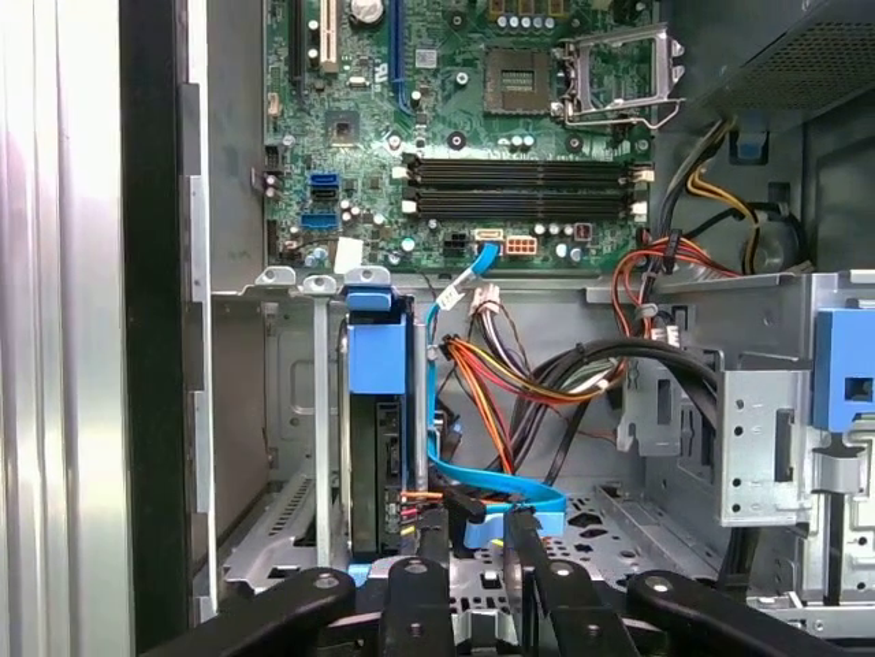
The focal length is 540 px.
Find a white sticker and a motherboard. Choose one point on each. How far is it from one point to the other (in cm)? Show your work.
White sticker: pixel (350, 249), depth ≈ 29.1 cm
Motherboard: pixel (417, 147), depth ≈ 33.9 cm
Difference across the image ≈ 8.0 cm
Depth difference = 33.9 - 29.1 = 4.8 cm
Distance = sqrt(difference across the image^2 + depth difference^2) = sqrt(8.0^2 + 4.8^2) = 9.3 cm
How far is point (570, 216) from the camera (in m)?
0.339
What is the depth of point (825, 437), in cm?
20.6
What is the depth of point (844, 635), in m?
0.205
